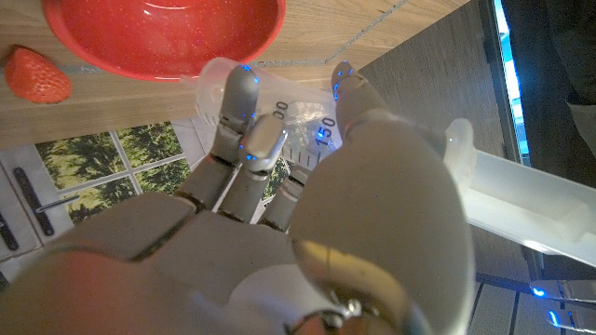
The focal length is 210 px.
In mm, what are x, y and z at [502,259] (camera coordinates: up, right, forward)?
(-587, 1509, 1567)

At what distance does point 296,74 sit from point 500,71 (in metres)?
1.506

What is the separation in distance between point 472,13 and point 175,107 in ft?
5.854

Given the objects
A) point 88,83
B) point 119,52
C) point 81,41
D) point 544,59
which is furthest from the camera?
point 544,59

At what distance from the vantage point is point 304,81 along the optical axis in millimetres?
577

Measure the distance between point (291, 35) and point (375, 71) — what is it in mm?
1687

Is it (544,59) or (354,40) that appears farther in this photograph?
(544,59)

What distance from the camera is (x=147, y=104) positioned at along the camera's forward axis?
1.284 ft

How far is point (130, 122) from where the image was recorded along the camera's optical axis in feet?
1.454

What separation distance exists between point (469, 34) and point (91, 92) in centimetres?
187.7

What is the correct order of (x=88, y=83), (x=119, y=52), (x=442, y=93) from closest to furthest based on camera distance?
1. (x=119, y=52)
2. (x=88, y=83)
3. (x=442, y=93)

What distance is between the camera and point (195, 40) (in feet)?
0.749

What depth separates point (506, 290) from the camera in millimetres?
1586

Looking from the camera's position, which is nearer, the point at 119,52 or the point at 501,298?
the point at 119,52

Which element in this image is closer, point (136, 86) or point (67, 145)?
point (136, 86)

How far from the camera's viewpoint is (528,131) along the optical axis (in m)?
1.254

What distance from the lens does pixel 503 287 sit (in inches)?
63.26

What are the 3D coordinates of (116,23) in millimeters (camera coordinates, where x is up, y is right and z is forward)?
(118, -156, 176)

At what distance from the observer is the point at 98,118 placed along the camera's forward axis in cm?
37.8

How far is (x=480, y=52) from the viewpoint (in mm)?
1334

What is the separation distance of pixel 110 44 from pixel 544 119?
183.8cm

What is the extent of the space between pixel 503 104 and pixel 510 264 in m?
1.089

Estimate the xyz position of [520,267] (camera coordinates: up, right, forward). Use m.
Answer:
(-0.621, 1.581, 1.509)
